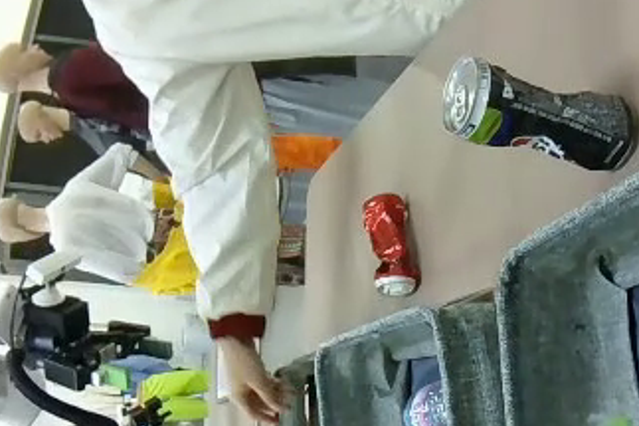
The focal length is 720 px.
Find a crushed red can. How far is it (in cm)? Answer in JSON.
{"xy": [384, 214], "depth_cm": 85.6}
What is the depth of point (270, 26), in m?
0.796
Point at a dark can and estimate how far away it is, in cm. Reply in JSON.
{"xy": [586, 129], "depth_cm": 47.1}
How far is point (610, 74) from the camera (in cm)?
51.7
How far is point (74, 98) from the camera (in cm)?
198.0
